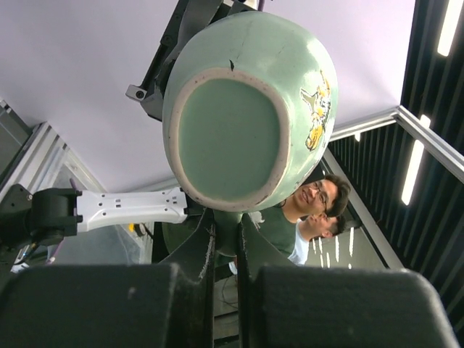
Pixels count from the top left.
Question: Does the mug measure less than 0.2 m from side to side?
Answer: yes

